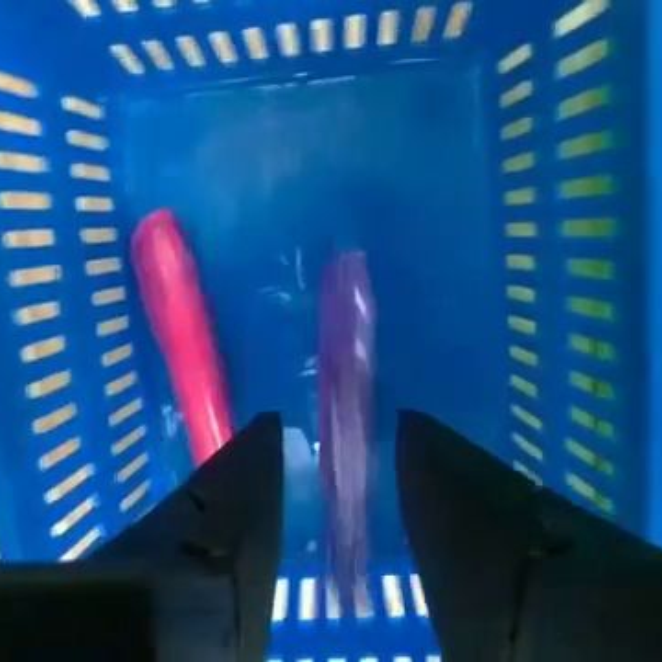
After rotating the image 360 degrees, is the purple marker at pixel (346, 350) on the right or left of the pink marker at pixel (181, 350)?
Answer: Right
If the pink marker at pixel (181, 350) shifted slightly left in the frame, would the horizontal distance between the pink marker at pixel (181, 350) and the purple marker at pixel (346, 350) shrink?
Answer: No
